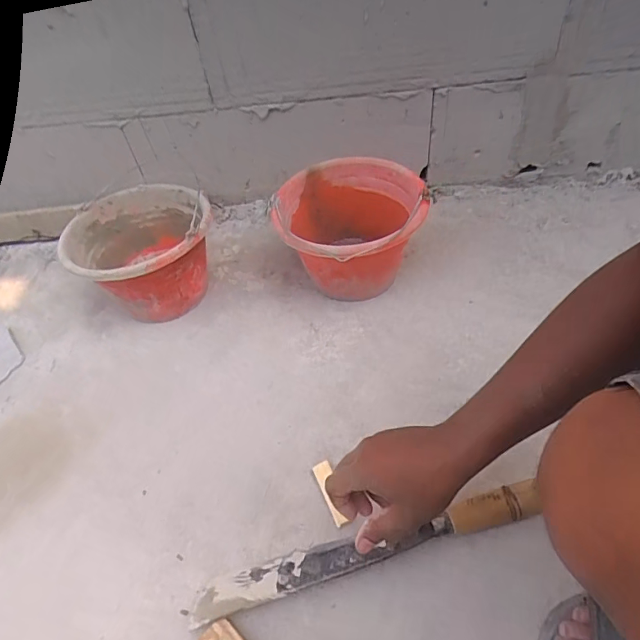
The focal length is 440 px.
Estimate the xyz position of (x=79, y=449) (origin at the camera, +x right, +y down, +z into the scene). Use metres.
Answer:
(-0.342, 0.184, 0.629)

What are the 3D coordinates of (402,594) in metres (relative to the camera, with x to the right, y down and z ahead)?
(0.090, 0.297, 0.481)

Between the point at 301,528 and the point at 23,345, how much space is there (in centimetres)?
58.4

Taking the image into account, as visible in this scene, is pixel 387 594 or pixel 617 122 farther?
pixel 617 122

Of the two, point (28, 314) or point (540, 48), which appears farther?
point (28, 314)

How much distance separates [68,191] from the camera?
915 mm

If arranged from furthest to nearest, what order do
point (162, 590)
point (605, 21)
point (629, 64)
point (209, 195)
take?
point (209, 195), point (629, 64), point (605, 21), point (162, 590)

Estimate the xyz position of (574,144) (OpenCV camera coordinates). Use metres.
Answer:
(0.465, -0.320, 0.810)

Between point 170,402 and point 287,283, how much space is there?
0.301 meters

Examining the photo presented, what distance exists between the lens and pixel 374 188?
0.780 metres

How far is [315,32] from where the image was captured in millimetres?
687

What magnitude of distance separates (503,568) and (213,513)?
346 mm

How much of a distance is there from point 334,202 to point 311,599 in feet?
2.008

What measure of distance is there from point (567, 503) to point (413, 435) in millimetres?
192

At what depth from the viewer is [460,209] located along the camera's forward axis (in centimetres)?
88.2

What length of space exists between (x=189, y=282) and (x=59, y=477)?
1.117ft

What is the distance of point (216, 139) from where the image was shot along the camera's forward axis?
0.874 meters

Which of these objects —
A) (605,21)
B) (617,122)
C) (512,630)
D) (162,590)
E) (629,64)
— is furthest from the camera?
(617,122)

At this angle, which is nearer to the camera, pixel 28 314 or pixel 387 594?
pixel 387 594

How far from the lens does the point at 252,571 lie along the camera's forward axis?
502 millimetres

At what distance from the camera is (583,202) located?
33.08 inches

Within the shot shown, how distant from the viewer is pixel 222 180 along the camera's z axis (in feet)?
3.074

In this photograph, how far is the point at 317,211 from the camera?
32.26 inches
